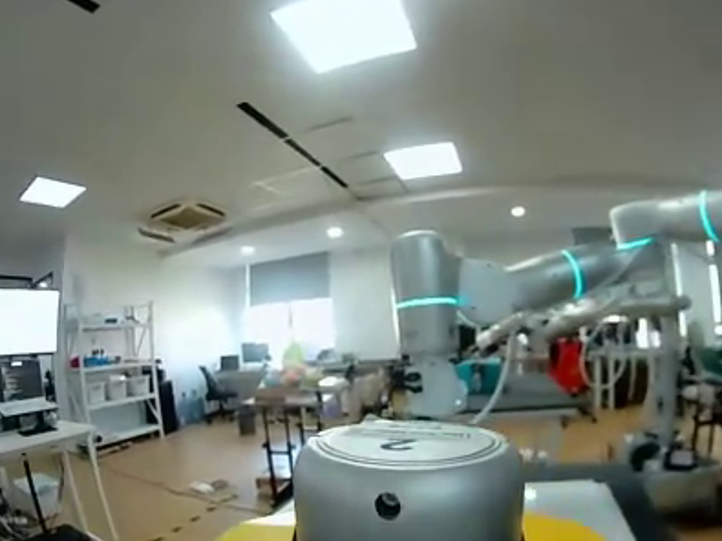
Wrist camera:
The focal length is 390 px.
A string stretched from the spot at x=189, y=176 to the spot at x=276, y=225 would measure 5.0 feet.
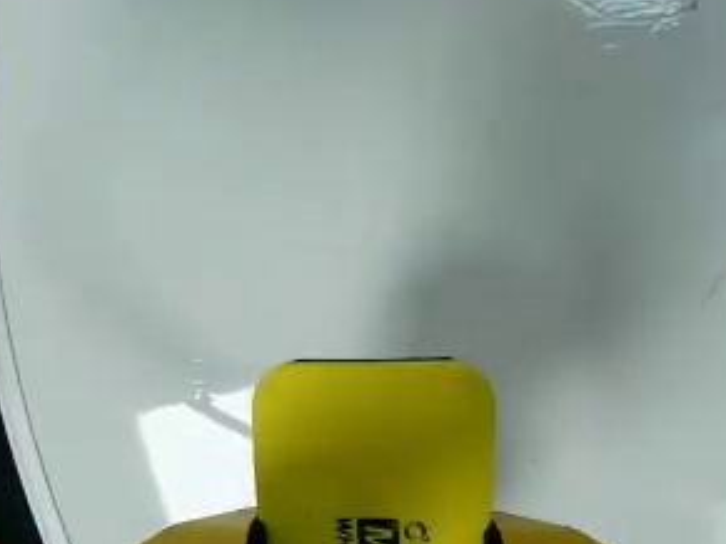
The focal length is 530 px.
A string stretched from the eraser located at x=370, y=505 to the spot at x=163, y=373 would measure 0.5 feet.
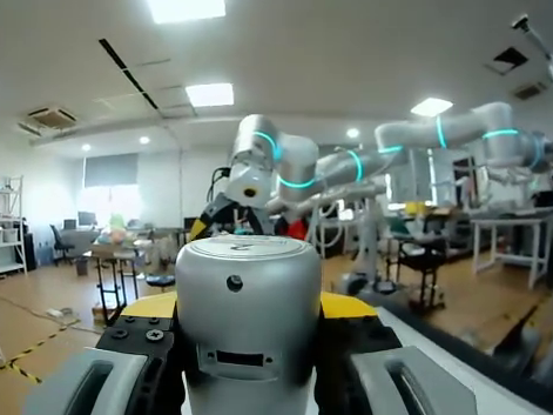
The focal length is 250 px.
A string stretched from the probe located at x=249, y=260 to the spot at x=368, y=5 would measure 7.5 feet.
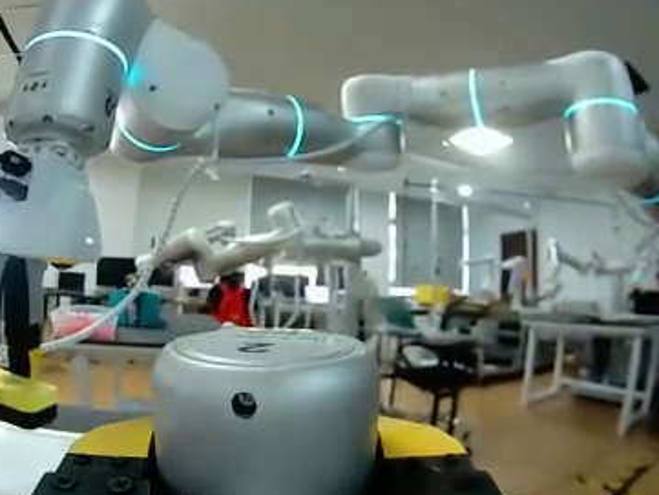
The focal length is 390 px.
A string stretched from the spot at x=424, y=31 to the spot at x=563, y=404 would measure 10.5 feet.
